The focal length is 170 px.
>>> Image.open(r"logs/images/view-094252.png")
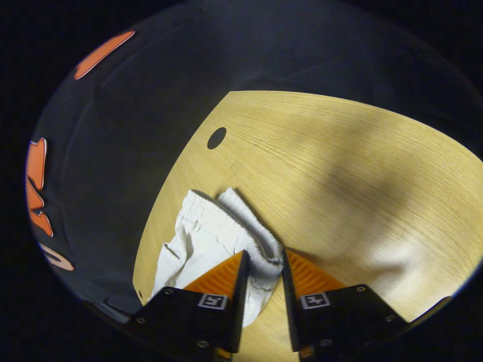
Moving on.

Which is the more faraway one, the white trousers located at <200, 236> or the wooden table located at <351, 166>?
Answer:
The white trousers.
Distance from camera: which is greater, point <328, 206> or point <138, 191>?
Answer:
Point <138, 191>.
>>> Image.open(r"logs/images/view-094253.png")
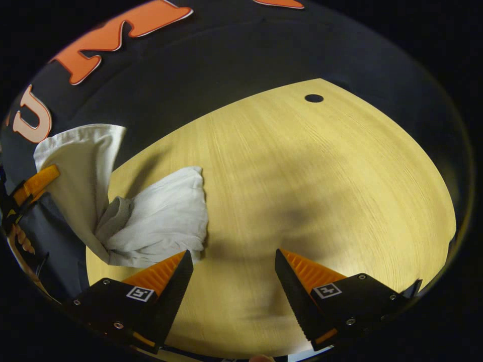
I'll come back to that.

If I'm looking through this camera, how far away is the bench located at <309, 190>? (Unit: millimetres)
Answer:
Approx. 246 millimeters.
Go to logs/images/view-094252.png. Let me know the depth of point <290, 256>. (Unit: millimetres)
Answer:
Approx. 113 millimeters.
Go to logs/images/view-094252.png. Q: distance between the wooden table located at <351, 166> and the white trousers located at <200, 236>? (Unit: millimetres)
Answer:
Approx. 202 millimeters.
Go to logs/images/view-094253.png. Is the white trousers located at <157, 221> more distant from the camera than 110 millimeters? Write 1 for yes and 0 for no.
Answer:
1
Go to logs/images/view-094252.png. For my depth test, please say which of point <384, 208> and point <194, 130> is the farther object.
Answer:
Point <194, 130>.
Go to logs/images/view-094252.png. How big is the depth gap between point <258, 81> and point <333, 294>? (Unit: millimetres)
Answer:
Approx. 345 millimeters.
